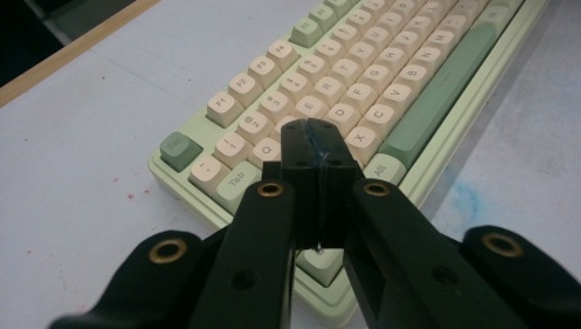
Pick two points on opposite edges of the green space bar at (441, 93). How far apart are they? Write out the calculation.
Actual size ≈ 1.7 cm
Edge pixels: (429, 84), (453, 102)
Size in the image = sqrt((453 - 429)^2 + (102 - 84)^2) = 30 px
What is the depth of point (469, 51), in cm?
17.8
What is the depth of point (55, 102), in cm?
29.3
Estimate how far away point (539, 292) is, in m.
0.05
